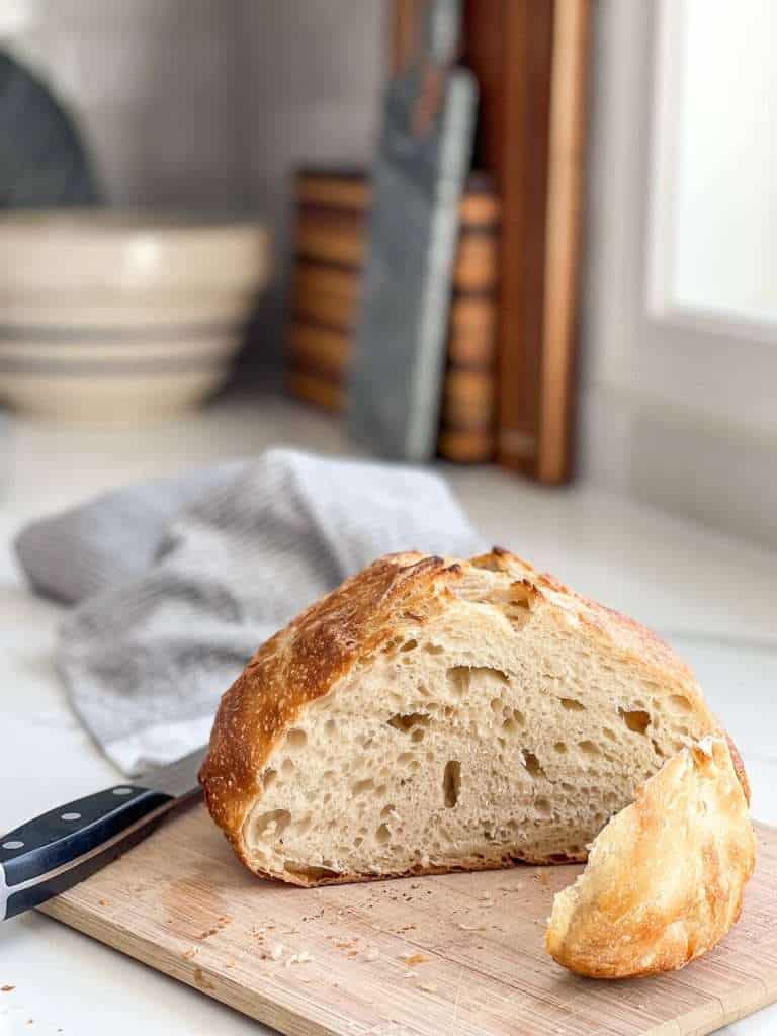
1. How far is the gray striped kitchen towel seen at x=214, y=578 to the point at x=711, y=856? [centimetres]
41.1cm
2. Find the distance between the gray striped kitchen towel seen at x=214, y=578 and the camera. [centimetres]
122.7cm
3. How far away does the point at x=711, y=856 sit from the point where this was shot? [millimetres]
886mm
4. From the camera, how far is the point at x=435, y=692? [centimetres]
95.0cm
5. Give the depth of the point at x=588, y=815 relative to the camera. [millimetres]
971mm
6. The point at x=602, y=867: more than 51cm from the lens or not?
yes
